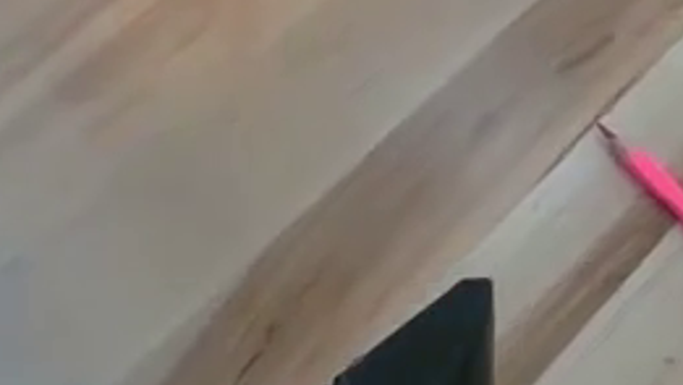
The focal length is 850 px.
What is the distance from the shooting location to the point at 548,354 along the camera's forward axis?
0.267 m

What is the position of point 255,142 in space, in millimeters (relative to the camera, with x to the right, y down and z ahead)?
(-24, -15, 260)

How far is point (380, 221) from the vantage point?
10.36 inches

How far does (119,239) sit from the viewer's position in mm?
253

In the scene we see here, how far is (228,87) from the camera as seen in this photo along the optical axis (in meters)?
0.260

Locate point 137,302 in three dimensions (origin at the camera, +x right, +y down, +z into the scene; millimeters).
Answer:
(-54, 30, 252)

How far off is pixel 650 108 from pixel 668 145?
0.047 feet

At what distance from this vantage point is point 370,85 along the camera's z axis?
266 mm

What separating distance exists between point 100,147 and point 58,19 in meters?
0.037

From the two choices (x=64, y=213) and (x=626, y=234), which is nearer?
(x=64, y=213)

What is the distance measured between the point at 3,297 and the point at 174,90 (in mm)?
70

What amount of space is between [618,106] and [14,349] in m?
0.193

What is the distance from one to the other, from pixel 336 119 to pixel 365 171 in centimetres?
1.8

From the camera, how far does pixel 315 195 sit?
10.29 inches

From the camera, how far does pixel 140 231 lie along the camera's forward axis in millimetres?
254

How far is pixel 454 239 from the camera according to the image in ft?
0.872

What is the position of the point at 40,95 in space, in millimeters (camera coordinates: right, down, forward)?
(-79, -27, 253)

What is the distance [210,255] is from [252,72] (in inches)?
2.15

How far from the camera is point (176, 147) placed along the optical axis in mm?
257
